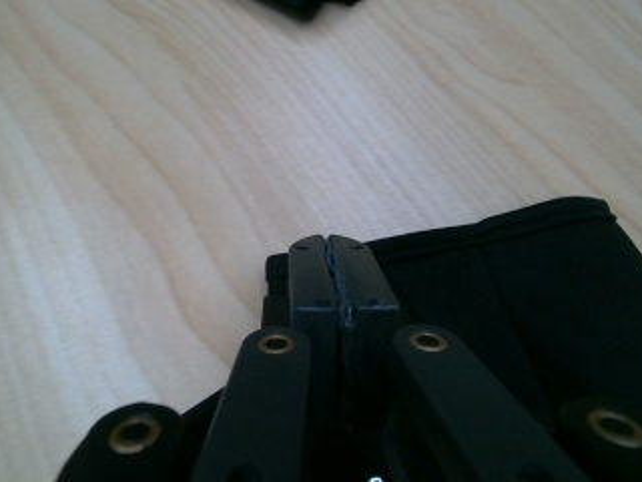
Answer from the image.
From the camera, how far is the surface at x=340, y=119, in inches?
5.6
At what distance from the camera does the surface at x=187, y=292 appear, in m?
0.116
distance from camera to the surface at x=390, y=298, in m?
0.077
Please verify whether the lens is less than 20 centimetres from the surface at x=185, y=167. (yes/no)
Yes.
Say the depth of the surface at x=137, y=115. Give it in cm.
13.9
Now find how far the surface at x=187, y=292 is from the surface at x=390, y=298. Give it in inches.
2.4
